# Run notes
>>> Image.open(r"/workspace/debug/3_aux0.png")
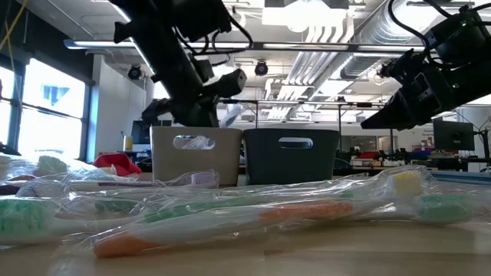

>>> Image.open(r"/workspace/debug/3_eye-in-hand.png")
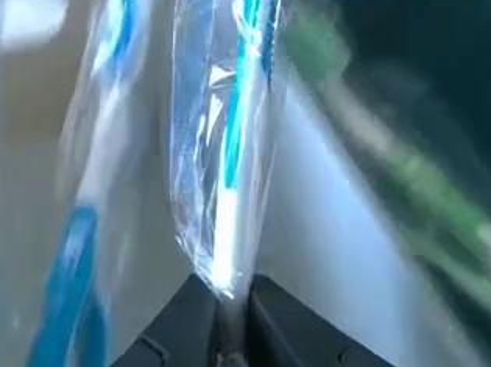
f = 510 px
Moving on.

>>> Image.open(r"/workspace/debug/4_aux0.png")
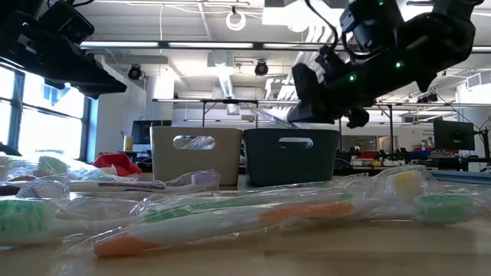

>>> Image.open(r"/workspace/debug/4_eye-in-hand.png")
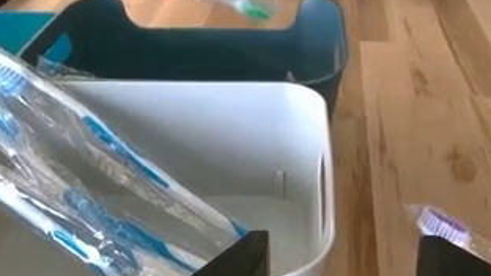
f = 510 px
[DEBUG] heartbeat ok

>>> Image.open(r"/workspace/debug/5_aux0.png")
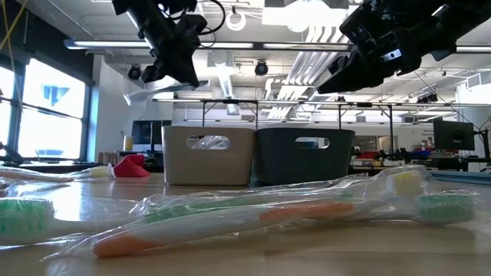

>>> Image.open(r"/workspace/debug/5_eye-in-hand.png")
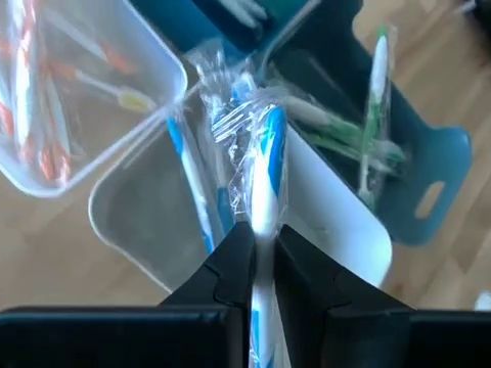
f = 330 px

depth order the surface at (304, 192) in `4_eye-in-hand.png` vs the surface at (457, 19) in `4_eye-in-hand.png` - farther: the surface at (457, 19) in `4_eye-in-hand.png`
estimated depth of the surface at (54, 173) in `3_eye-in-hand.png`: 18 centimetres
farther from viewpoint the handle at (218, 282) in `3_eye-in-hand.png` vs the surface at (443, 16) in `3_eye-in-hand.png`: the surface at (443, 16) in `3_eye-in-hand.png`
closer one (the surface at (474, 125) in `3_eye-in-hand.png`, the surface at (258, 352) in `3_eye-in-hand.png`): the surface at (258, 352) in `3_eye-in-hand.png`
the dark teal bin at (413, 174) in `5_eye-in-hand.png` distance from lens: 35 centimetres
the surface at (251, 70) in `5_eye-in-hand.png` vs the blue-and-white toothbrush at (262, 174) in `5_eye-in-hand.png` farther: the surface at (251, 70) in `5_eye-in-hand.png`
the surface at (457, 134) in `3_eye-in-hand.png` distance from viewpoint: 25 centimetres
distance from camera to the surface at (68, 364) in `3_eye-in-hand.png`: 12 centimetres
